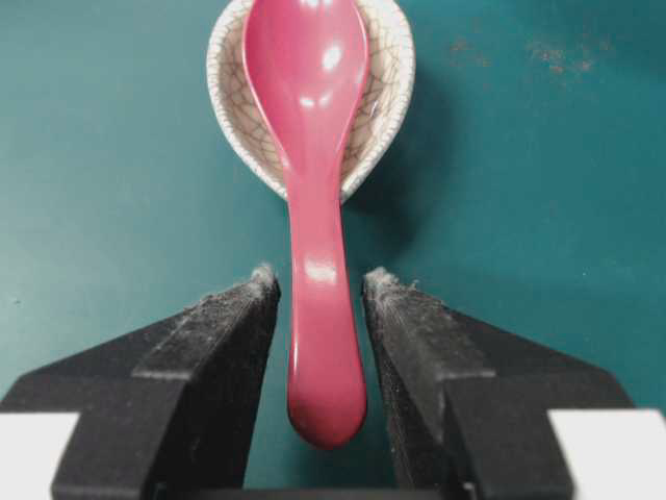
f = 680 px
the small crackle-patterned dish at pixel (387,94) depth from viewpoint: 20.4 centimeters.
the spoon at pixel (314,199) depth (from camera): 17.9 centimeters.
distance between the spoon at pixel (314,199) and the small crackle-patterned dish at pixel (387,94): 4.7 centimeters.
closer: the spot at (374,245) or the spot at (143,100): The spot at (374,245).
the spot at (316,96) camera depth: 20.0 centimeters.
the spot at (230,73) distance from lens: 21.7 centimeters.
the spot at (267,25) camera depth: 21.1 centimeters.
